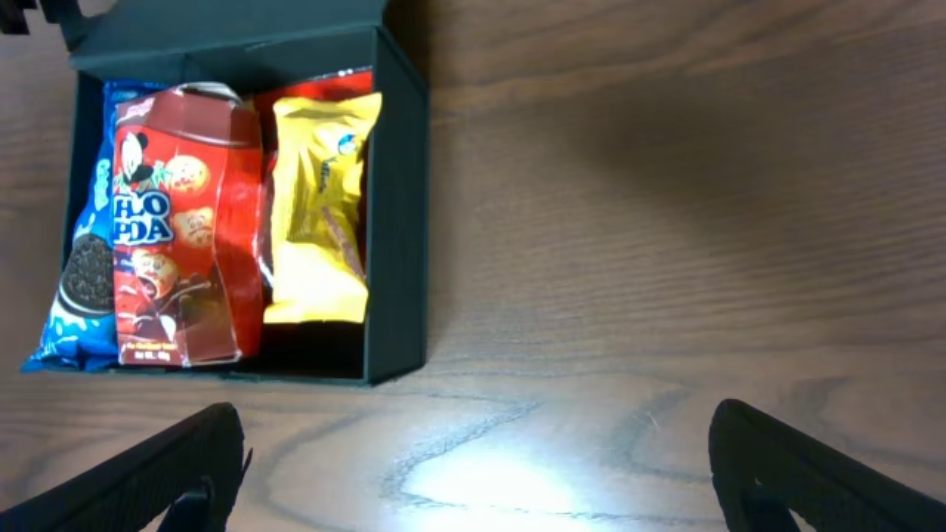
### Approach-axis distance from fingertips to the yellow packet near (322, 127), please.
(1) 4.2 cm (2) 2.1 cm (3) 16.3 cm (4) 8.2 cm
(3) 16.3 cm

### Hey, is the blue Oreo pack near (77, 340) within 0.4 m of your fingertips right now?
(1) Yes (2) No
(1) Yes

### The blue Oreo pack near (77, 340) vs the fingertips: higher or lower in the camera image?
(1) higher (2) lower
(1) higher

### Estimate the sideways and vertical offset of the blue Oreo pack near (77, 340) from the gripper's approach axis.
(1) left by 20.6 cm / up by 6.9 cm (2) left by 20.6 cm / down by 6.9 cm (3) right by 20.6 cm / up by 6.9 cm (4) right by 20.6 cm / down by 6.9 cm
(2) left by 20.6 cm / down by 6.9 cm

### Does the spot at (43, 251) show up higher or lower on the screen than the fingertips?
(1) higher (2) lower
(1) higher

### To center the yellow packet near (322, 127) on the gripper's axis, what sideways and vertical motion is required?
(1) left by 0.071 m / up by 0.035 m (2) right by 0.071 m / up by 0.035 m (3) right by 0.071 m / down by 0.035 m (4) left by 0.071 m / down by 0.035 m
(1) left by 0.071 m / up by 0.035 m

